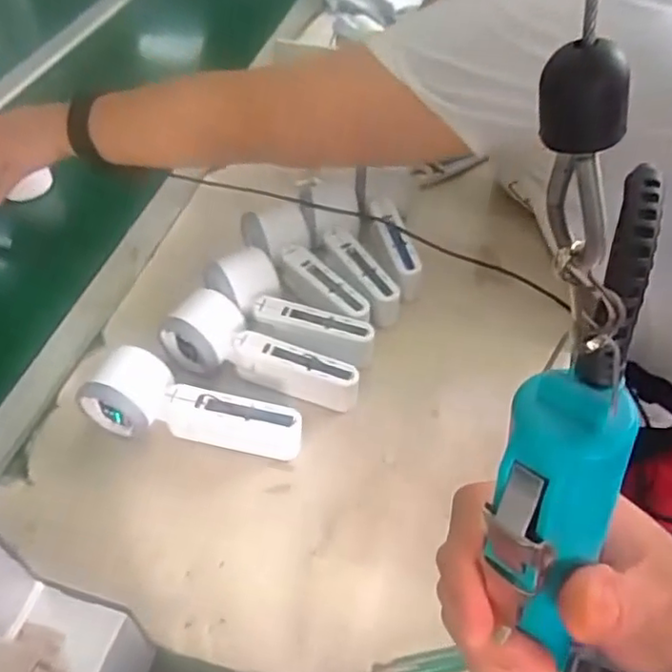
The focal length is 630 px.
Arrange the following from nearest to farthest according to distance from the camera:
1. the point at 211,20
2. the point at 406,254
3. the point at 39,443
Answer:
the point at 39,443
the point at 406,254
the point at 211,20

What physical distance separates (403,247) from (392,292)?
5.1 centimetres

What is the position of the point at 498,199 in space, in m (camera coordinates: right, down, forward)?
(0.172, -0.144, 0.668)

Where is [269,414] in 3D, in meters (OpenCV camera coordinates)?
(-0.048, 0.056, 0.457)

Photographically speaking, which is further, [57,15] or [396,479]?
[57,15]

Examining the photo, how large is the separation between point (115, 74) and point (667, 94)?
4.002 feet

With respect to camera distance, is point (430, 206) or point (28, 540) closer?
point (28, 540)

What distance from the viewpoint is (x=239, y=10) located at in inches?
48.75

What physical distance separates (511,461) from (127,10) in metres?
1.323

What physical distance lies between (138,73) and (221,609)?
1276 millimetres

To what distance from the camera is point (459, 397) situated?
497 millimetres

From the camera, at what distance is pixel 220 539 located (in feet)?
1.425

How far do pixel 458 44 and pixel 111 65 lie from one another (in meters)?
1.100

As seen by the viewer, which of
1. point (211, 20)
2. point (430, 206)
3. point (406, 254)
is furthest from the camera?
point (211, 20)

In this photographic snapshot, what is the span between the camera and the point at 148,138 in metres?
0.587

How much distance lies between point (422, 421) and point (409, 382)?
3.9 centimetres

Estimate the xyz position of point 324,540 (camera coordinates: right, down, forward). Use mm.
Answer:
(-8, 138, 428)

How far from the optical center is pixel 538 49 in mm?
466

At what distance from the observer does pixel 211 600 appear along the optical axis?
41.1cm

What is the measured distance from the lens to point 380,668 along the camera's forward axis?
14.67 inches

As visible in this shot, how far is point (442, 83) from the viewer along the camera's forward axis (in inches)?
18.92

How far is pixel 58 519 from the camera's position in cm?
44.5

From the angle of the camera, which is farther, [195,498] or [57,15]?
[57,15]
